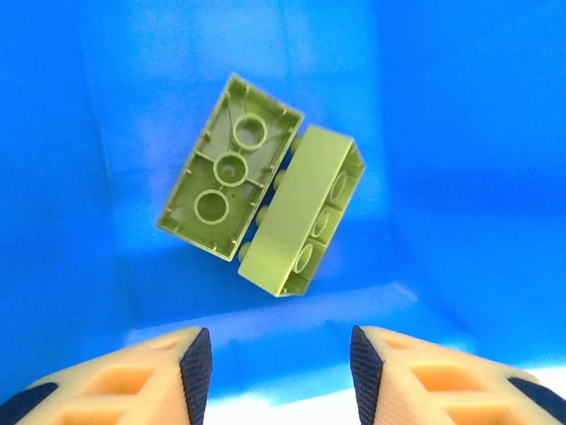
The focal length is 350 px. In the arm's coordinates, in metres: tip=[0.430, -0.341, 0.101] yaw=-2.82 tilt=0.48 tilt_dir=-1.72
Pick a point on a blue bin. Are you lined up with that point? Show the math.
Blue bin: at (460, 132)
Where the gripper would land: (246, 287)
Error right in the image ≈ 0.065 m
Error up in the image ≈ 0.061 m
Image right, in the arm's axes = (cos(yaw), sin(yaw)) = (cos(-2.82), sin(-2.82)) = (-0.949, -0.316)
Image up, in the arm's axes = (-sin(yaw), cos(yaw)) = (0.316, -0.949)
Move = error right · image right + error up · image up = 0.065 · (-0.949, -0.316) + 0.061 · (0.316, -0.949) = (-0.042, -0.078) m
Goal = tip + move = (0.430, -0.341) + (-0.042, -0.078) = (0.388, -0.419) m
Length of the move = √((-0.042)² + (-0.078)²) = 0.089 m
Lined up (within 0.02 m)? 0.089 ≥ 0.02, so no
